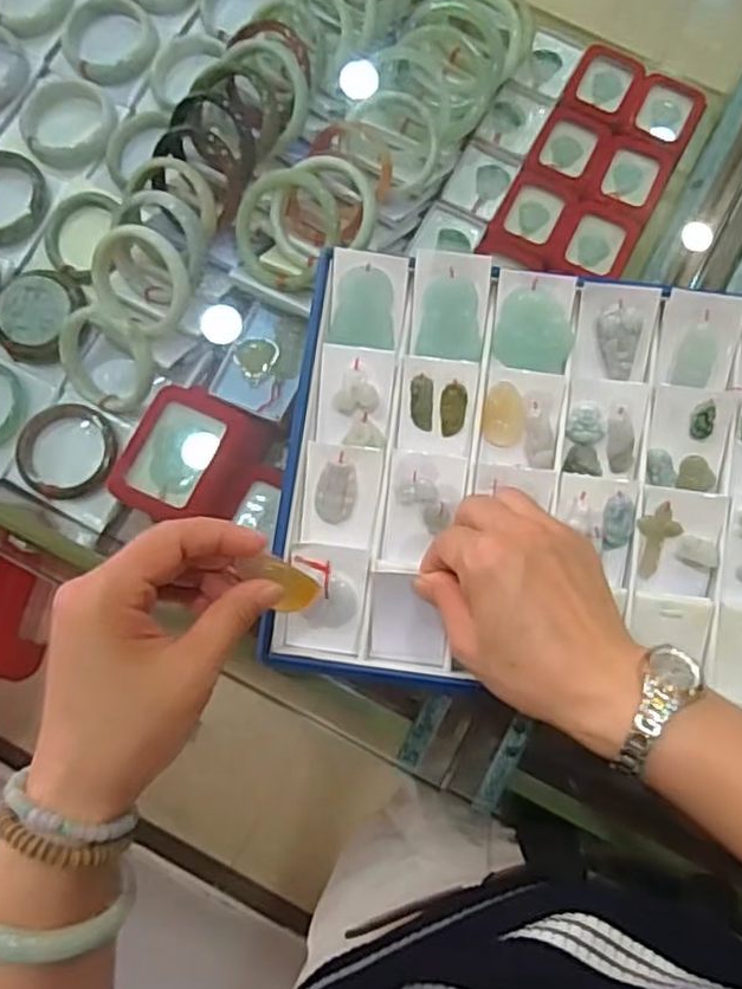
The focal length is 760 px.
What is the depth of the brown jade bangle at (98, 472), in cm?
53.3
